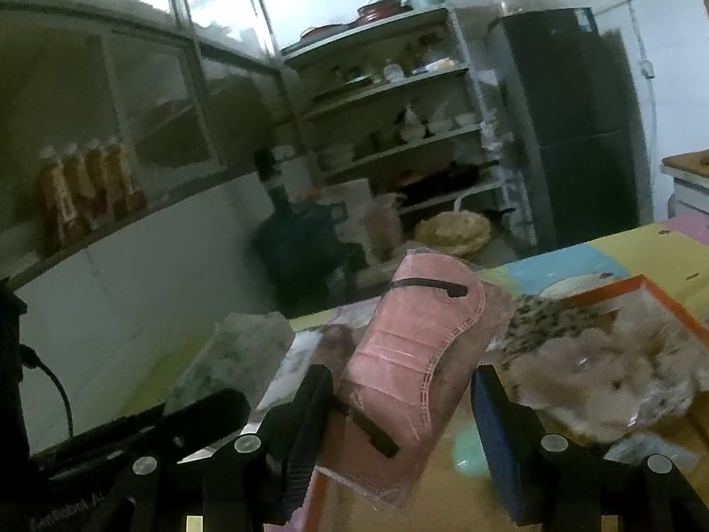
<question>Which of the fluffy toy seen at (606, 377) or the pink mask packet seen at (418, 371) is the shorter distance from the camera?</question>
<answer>The pink mask packet.</answer>
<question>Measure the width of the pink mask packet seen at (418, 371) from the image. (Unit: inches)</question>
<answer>1.5 in.</answer>
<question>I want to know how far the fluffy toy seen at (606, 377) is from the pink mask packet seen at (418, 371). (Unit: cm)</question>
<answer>11.6 cm.</answer>
